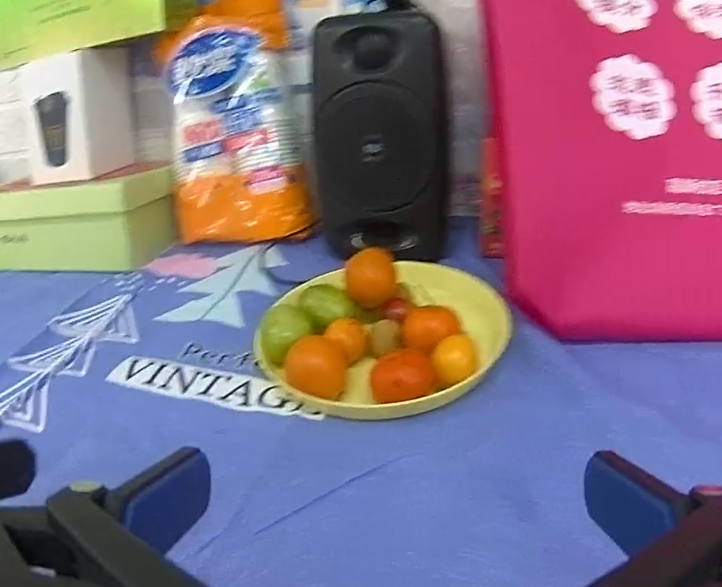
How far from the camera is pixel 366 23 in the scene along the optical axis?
0.48 metres

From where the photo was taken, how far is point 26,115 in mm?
587

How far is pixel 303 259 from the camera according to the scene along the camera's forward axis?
0.57 m

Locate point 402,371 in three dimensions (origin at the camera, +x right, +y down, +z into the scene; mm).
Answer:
(25, 47, 357)

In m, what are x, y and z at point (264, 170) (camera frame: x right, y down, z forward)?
(-0.099, -0.126, 0.589)

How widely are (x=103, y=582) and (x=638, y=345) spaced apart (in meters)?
0.41

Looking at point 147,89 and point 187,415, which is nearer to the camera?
point 187,415

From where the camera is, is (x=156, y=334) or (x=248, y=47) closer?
(x=156, y=334)

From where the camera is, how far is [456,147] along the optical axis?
24.71 inches

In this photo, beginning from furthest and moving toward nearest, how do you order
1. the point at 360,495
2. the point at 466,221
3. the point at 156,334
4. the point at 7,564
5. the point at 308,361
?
1. the point at 466,221
2. the point at 156,334
3. the point at 308,361
4. the point at 360,495
5. the point at 7,564

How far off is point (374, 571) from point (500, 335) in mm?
201

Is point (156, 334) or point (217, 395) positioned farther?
point (156, 334)

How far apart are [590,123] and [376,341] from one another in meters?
0.23

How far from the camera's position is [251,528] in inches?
11.27

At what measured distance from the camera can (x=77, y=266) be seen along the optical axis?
0.59 m

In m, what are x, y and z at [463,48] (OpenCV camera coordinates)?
(0.106, -0.258, 0.577)

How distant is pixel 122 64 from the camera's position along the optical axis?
0.63 meters

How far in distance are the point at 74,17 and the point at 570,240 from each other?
0.56 meters

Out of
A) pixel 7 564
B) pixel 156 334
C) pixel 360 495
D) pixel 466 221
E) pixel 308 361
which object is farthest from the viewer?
pixel 466 221

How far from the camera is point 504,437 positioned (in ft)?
1.10

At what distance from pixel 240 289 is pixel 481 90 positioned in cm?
32.4

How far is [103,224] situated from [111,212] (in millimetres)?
19

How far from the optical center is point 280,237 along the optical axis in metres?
0.60
